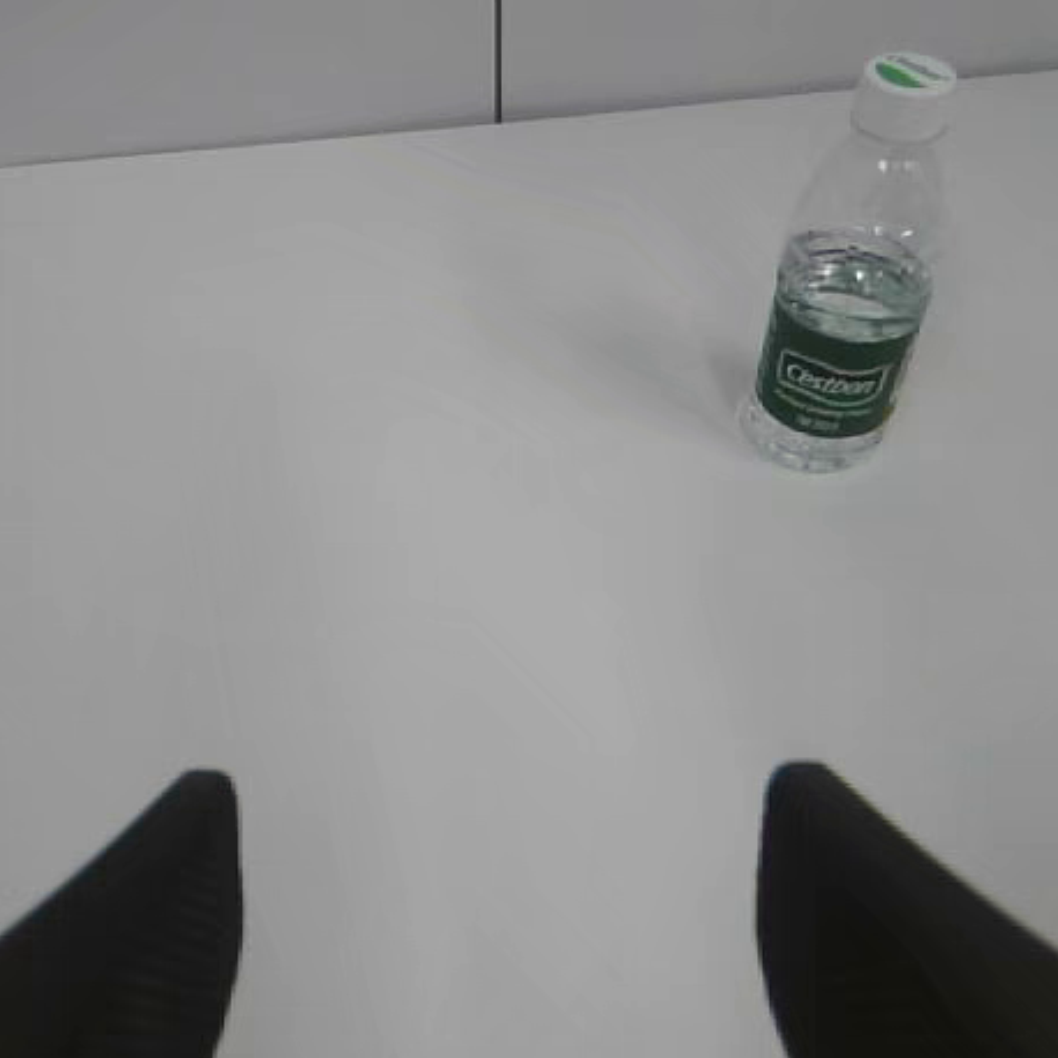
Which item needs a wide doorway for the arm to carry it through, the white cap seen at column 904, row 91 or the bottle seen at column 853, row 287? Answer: the bottle
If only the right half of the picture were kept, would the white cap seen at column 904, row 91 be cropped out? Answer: no
